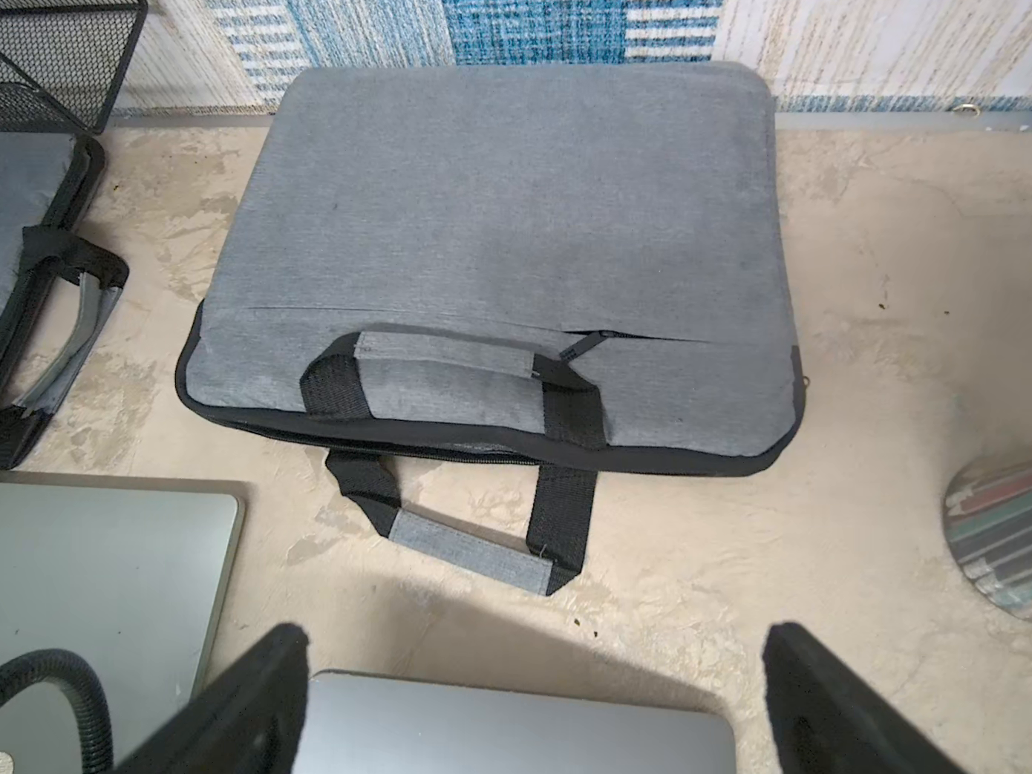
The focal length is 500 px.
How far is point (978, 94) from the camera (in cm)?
40.2
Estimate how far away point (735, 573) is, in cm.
29.0
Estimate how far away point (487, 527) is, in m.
0.314
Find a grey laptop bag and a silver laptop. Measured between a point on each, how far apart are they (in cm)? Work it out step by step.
Grey laptop bag: at (503, 281), depth ≈ 34.0 cm
Silver laptop: at (92, 572), depth ≈ 32.0 cm
Difference in the image plane ≈ 31.7 cm
Depth difference = 34.0 - 32.0 = 2.0 cm
Total distance = √(difference in the image plane² + depth difference²) = √(31.7² + 2.0²) = 31.8 cm
